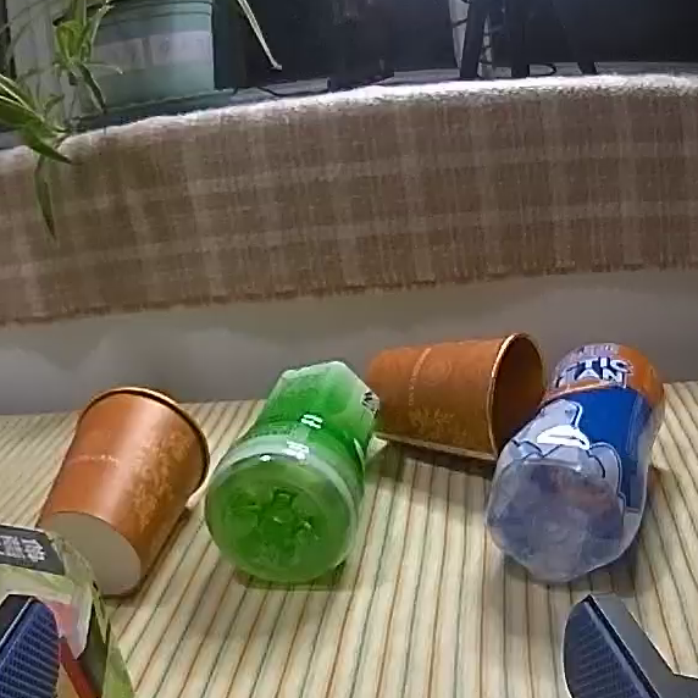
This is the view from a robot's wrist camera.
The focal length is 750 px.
Q: What horizontal direction, left or right, takes the orange paper cup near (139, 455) to the green bottle in this picture?
Options: left | right
A: right
Q: Does the green bottle have a width above 13 centimetres?
Options: Yes | No
A: No
